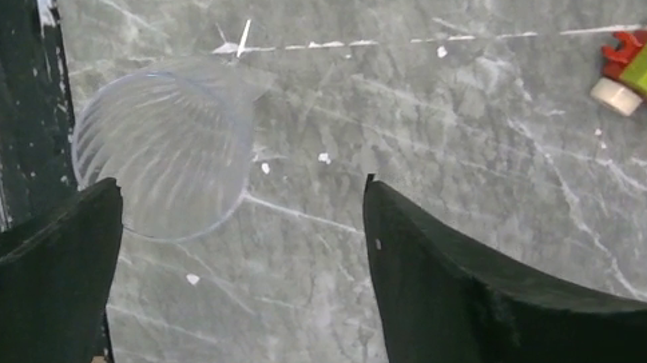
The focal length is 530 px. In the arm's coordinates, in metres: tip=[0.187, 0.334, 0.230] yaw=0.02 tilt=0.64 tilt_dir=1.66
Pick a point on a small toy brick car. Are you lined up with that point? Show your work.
Small toy brick car: pixel (640, 67)
Spot straight below the gripper: (272, 75)
Offset right in the picture ≈ 0.216 m
Offset up in the picture ≈ 0.012 m
Picture right, in the arm's axes = (cos(yaw), sin(yaw)) = (cos(0.02), sin(0.02)) = (1.000, 0.020)
Picture up, in the arm's axes = (-sin(yaw), cos(yaw)) = (-0.020, 1.000)
Move = offset right · picture right + offset up · picture up = 0.216 · (1.000, 0.020) + 0.012 · (-0.020, 1.000) = (0.216, 0.016) m
New position = tip + move = (0.187, 0.334) + (0.216, 0.016) = (0.403, 0.350) m
Length of the move = √(0.216² + 0.016²) = 0.217 m
Lined up (within 0.02 m)? 0.217 ≥ 0.02, so no
